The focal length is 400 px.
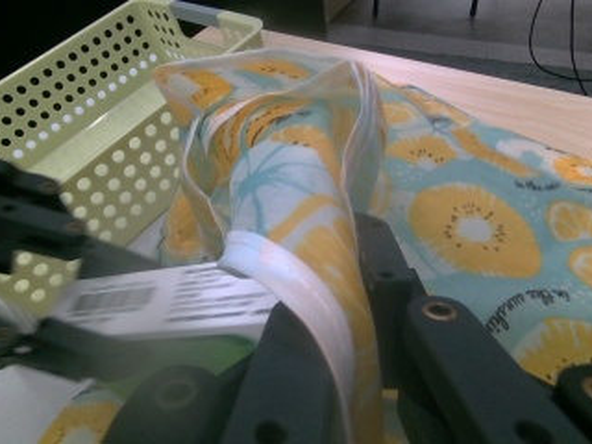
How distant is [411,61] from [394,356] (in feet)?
1.320

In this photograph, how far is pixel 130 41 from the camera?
46.1 cm

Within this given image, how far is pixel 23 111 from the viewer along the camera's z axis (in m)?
0.413

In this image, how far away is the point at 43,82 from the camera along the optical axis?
1.343 ft

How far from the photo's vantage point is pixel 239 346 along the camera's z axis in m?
0.114

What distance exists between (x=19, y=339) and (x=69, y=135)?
370mm

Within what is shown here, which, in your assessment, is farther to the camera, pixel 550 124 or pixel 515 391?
pixel 550 124

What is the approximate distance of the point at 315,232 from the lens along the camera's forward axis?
3.20 inches

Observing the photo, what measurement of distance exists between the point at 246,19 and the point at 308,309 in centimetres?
33.1

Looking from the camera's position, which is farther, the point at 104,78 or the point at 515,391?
the point at 104,78

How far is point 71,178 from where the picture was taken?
271 mm

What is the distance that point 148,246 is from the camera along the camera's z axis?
0.322 metres

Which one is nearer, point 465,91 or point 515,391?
point 515,391

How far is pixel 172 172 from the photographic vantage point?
330 millimetres

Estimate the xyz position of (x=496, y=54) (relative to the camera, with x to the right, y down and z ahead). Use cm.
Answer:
(70.1, -58.4, 136.8)

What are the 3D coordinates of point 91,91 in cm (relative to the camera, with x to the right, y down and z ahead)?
(-22.3, -14.3, 44.7)

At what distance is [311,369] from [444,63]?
1.575 metres

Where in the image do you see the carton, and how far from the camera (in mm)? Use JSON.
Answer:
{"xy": [169, 300], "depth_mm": 147}
